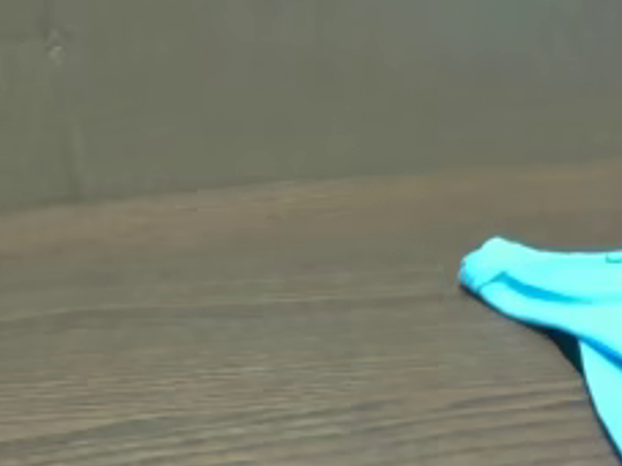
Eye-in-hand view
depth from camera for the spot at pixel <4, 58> about 574 millimetres
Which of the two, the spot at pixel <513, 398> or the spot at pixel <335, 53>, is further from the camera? the spot at pixel <335, 53>
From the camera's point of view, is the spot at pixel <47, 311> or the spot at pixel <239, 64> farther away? the spot at pixel <239, 64>
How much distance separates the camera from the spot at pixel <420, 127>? about 634 millimetres
